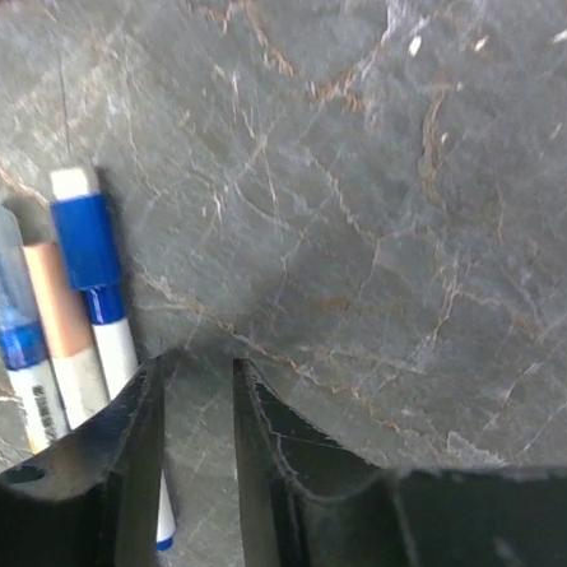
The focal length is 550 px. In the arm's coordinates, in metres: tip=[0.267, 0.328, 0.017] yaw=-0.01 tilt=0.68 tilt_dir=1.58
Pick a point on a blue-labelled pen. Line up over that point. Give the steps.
Blue-labelled pen: pixel (78, 209)
Where the gripper would land: (199, 363)
Gap right in the picture ≈ -0.029 m
Gap up in the picture ≈ 0.044 m
Picture right, in the arm's axes = (cos(yaw), sin(yaw)) = (cos(-0.01), sin(-0.01)) = (1.000, -0.010)
Picture up, in the arm's axes = (-sin(yaw), cos(yaw)) = (0.010, 1.000)
Move = gap right · picture right + gap up · picture up = -0.029 · (1.000, -0.010) + 0.044 · (0.010, 1.000) = (-0.029, 0.044) m
Target = tip + move = (0.267, 0.328) + (-0.029, 0.044) = (0.238, 0.372) m
Length of the move = √((-0.029)² + 0.044²) = 0.053 m
Lined up before the move (within 0.02 m)? 0.053 ≥ 0.02, so no
